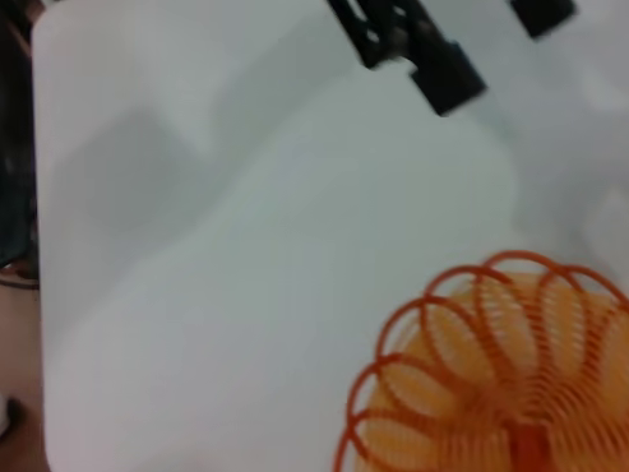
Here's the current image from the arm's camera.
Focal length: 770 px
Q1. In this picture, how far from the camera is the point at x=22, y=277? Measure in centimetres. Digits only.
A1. 150.3

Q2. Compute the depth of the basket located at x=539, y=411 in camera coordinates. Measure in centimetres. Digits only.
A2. 30.4

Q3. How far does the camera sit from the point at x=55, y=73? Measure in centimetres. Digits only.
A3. 57.8

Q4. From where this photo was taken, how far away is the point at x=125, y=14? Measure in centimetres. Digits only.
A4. 59.6

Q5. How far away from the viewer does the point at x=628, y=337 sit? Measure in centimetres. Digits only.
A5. 29.0

